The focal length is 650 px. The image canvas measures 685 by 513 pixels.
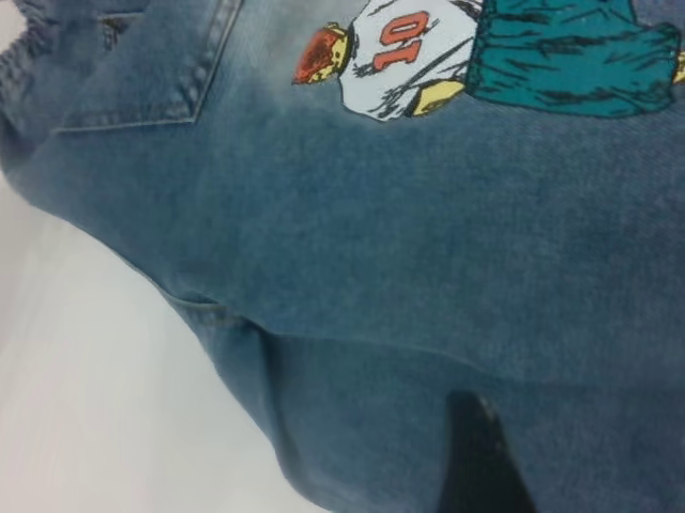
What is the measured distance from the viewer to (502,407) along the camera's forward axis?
0.645 feet

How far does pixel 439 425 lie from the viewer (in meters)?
0.211

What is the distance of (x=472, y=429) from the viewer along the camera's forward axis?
4.20 inches
